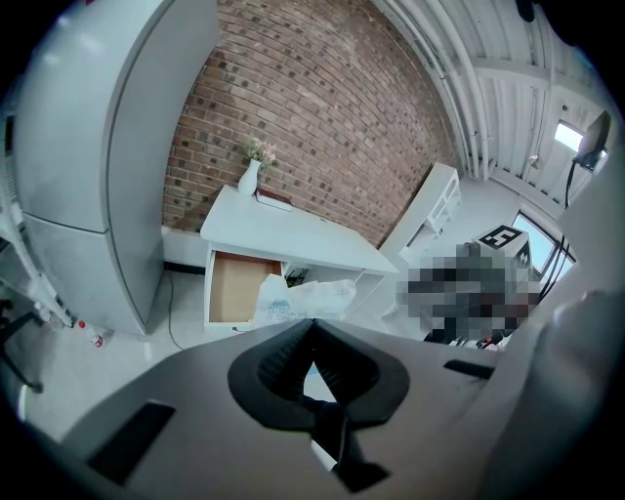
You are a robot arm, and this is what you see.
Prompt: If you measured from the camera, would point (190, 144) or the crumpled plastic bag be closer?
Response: The crumpled plastic bag

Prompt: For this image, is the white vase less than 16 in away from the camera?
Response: Nope

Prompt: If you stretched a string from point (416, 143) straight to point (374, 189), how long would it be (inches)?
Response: Around 28.6 in

